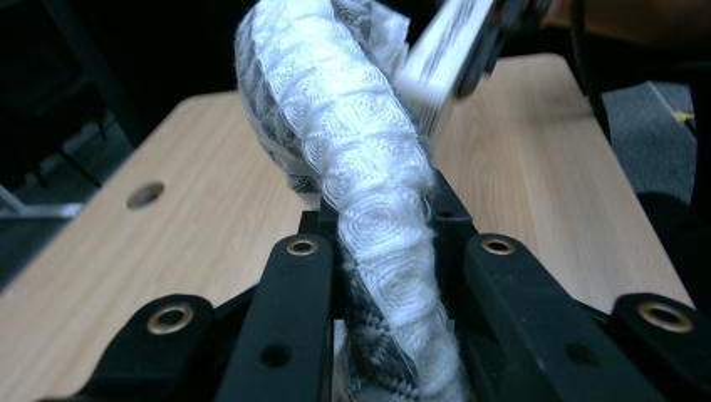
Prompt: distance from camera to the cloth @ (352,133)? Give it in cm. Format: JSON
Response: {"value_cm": 8.2}

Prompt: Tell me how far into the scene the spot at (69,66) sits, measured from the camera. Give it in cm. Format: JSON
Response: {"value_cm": 164.0}

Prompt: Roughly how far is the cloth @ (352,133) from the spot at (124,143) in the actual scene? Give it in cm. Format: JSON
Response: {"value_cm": 223.8}

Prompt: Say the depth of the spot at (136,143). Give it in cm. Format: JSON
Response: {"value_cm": 145.2}

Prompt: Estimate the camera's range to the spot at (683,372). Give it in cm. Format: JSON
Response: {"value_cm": 4.9}

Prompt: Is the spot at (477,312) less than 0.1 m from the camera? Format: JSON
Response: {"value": true}

